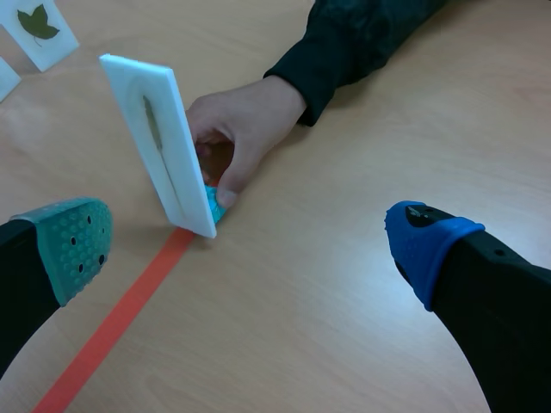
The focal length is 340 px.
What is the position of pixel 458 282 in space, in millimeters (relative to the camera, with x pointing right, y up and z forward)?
(44, -19, 83)

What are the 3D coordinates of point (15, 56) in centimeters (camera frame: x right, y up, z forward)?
(-35.0, 19.6, 43.8)

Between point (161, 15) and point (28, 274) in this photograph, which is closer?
point (28, 274)

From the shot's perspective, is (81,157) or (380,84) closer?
(81,157)

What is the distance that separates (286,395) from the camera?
0.244 metres

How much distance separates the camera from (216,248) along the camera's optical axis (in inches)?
11.88

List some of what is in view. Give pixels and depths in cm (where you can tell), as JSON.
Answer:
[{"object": "small blue clip", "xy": [213, 204]}, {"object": "card", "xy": [160, 142], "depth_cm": 22.5}, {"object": "broad leaf", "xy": [40, 31], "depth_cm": 38.9}]

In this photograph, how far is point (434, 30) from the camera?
16.92 inches

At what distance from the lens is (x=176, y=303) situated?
0.918ft

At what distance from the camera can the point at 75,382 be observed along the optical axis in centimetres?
25.4

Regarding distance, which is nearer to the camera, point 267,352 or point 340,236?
point 267,352

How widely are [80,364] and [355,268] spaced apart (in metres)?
0.234

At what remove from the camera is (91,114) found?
38.4 centimetres

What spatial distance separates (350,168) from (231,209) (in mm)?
124

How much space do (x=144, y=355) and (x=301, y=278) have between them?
0.455ft

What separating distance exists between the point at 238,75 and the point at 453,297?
1.245 feet

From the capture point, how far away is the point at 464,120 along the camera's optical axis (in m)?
0.358

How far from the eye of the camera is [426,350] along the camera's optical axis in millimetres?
254
